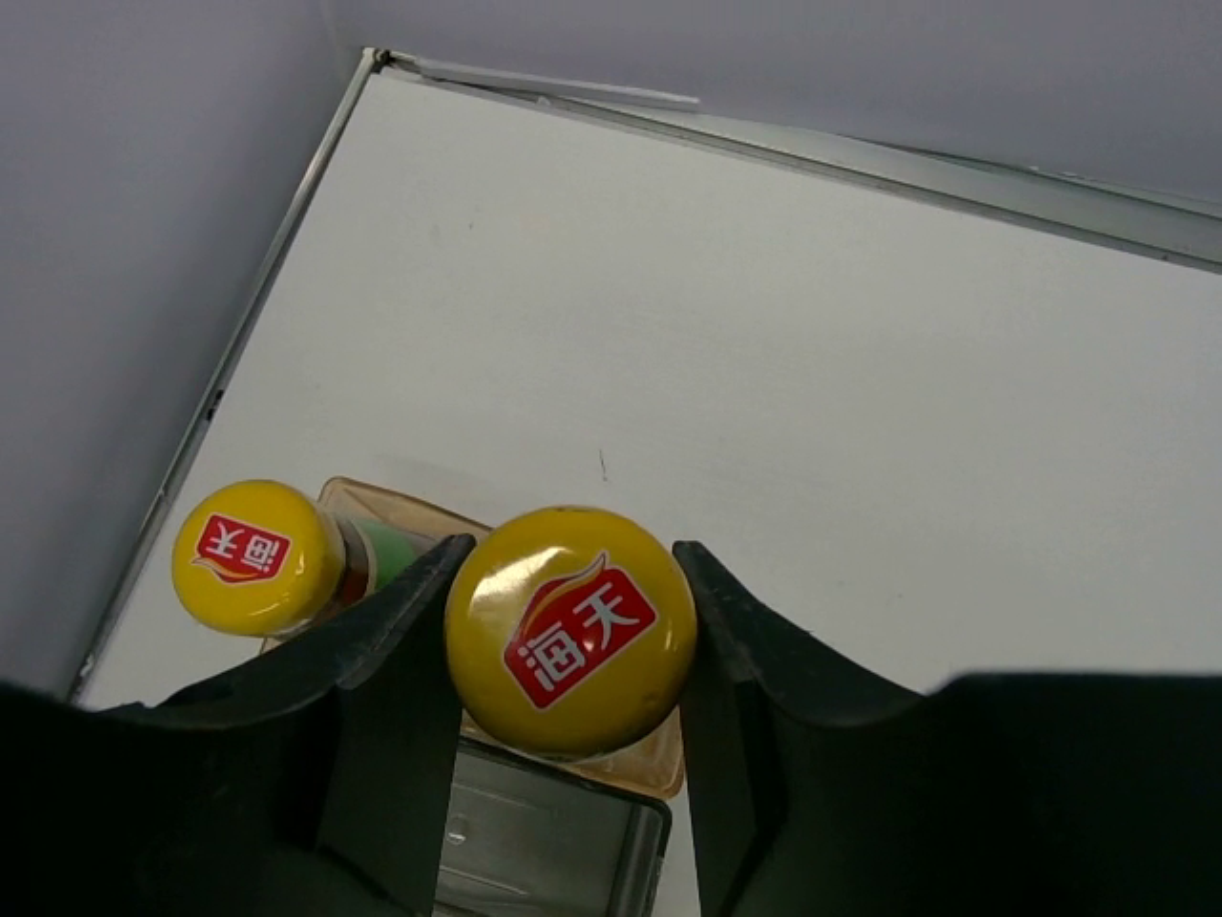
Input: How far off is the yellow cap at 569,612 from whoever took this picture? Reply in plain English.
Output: 4.0 inches, roughly.
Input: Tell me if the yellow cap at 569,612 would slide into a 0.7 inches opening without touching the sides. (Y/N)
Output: N
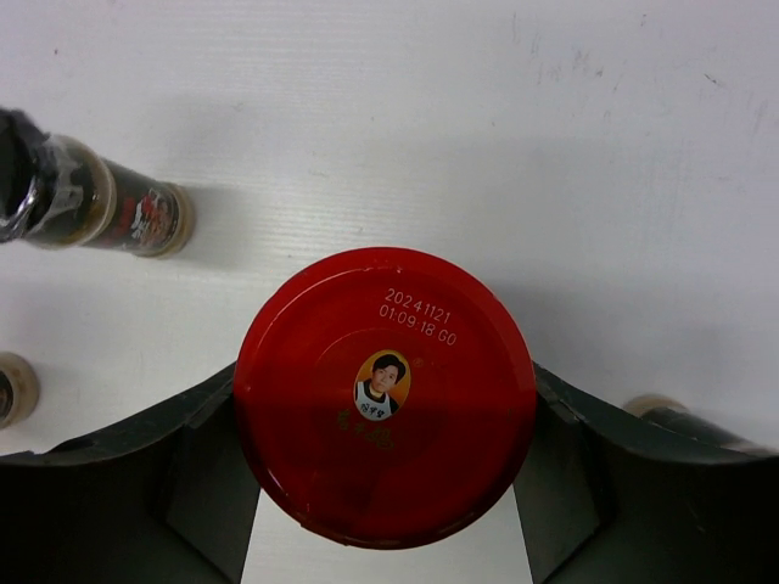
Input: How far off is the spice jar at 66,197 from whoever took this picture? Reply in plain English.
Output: 5.9 inches, roughly.
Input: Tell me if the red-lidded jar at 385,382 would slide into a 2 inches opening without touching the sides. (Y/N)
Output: N
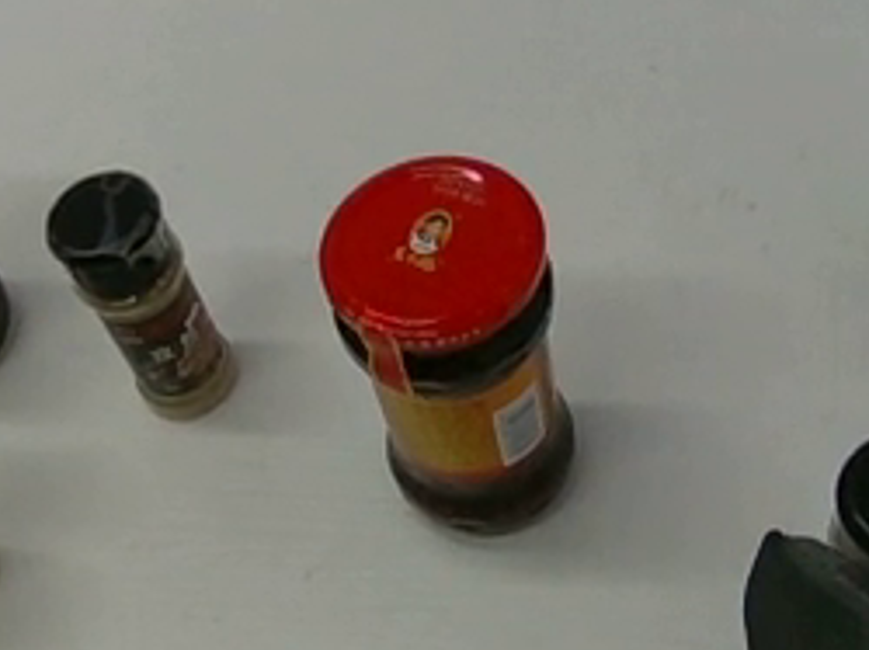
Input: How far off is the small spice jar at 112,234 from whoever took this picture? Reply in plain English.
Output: 18.0 inches, roughly.
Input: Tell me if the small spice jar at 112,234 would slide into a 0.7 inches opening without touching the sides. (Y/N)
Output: N
